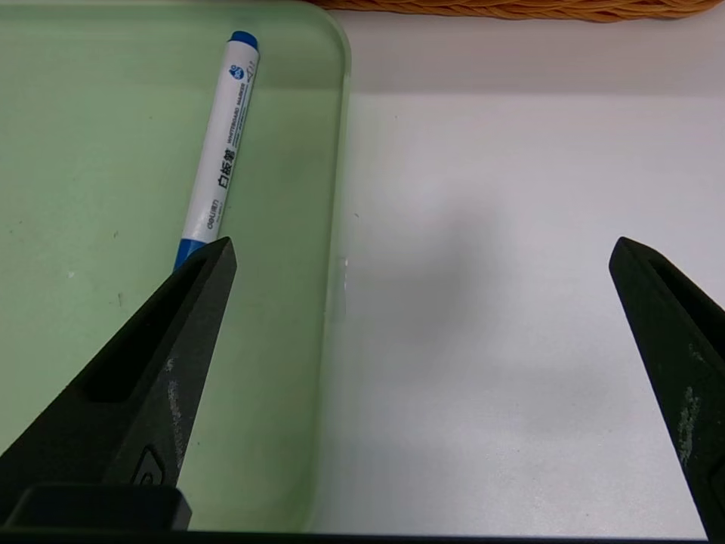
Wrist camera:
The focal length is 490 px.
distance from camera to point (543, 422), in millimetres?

218 millimetres

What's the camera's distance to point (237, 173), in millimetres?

258 millimetres

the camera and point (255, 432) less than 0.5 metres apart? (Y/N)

Y

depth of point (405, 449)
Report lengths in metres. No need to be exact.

0.22 metres

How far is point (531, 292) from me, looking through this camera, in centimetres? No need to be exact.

23 centimetres

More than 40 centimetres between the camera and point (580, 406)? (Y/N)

N

